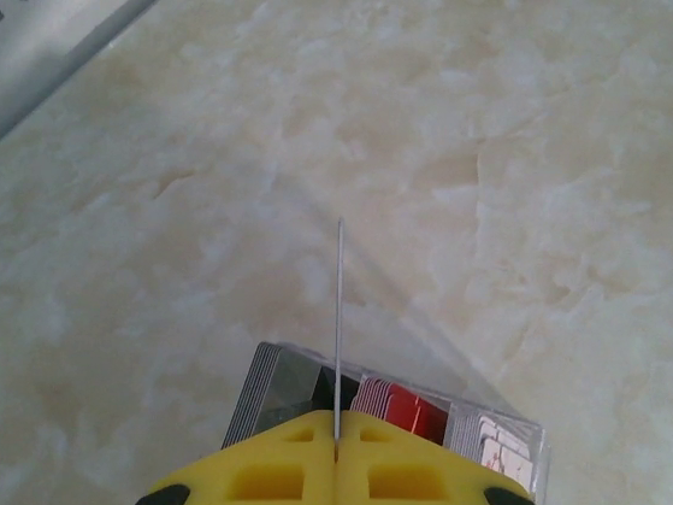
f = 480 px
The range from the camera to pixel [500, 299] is 9 in.
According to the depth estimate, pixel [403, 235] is 10 in from the camera.
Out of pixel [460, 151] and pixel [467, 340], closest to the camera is pixel [467, 340].
